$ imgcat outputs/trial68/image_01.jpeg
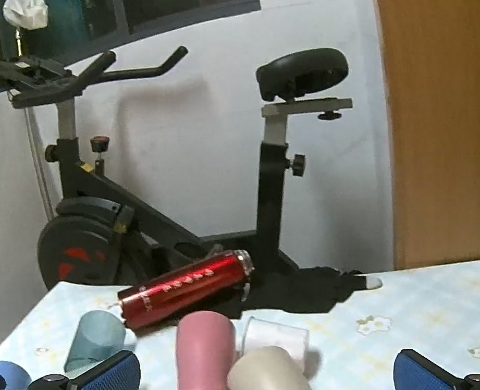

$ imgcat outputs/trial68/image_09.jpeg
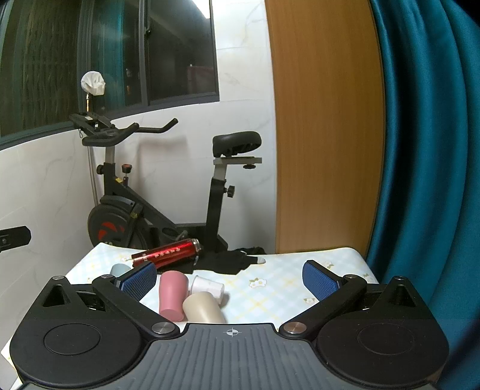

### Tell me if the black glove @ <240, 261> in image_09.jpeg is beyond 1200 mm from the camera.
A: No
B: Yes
A

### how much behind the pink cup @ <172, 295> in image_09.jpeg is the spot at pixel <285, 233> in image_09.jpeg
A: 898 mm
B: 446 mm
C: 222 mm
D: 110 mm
C

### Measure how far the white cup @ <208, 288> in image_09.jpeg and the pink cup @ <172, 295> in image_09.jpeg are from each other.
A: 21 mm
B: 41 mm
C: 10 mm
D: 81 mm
D

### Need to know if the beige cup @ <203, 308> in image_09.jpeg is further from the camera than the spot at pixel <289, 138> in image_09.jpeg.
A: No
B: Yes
A

